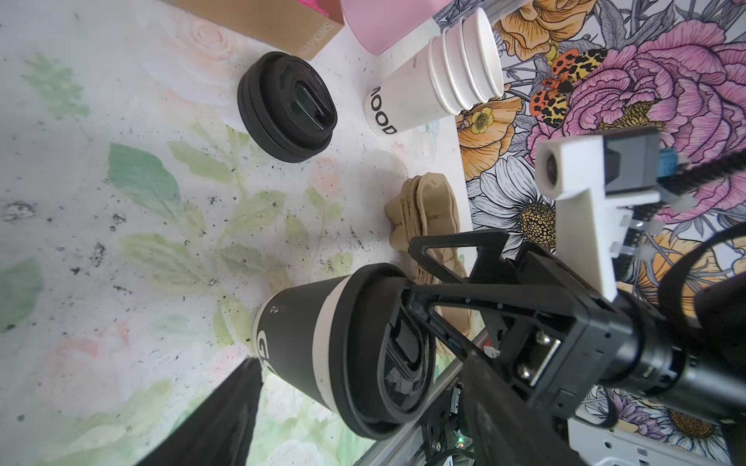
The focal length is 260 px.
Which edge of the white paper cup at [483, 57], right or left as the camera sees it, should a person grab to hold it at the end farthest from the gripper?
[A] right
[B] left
A

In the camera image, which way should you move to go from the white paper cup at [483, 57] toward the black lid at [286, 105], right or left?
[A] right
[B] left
B

